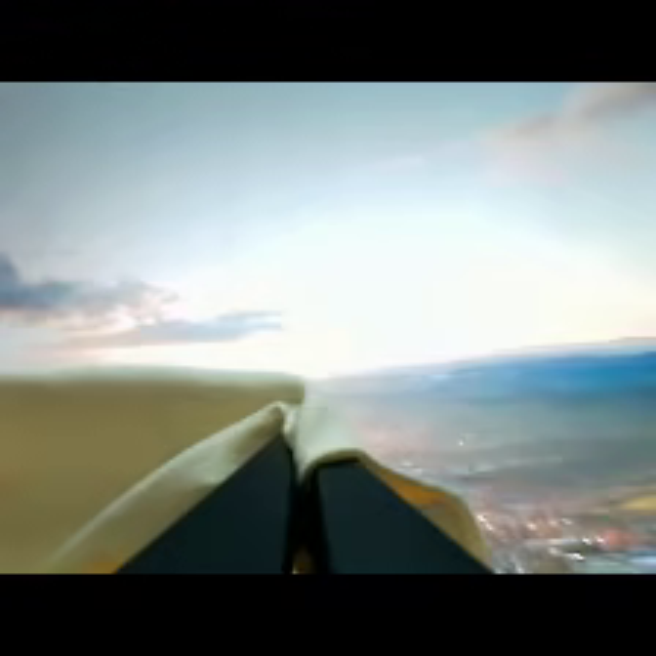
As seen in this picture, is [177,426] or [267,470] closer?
[267,470]

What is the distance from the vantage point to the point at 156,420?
45.3 cm

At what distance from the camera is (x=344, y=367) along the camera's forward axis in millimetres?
444

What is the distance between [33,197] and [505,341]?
0.373 meters

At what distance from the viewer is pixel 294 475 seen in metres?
0.139

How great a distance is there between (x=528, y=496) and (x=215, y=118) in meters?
0.333

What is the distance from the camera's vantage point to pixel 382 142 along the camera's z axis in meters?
0.465

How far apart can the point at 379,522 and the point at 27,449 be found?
0.392 meters

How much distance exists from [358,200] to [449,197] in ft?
0.203

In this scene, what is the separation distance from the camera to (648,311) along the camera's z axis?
0.422 m

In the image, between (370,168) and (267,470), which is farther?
(370,168)

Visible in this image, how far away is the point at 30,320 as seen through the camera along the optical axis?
0.499 meters

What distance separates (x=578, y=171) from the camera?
447mm

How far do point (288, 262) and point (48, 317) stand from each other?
18.3cm

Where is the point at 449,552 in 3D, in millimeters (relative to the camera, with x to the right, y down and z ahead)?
(25, 29, 103)

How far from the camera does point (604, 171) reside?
1.457ft

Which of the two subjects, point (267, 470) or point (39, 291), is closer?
point (267, 470)

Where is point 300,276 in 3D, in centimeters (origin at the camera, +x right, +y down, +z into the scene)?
(1.0, -6.1, 46.8)

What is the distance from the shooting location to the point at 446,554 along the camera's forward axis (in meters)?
0.102

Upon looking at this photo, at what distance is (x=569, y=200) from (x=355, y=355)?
0.175 metres

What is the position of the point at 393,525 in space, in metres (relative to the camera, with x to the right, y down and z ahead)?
(0.018, 0.027, 0.112)
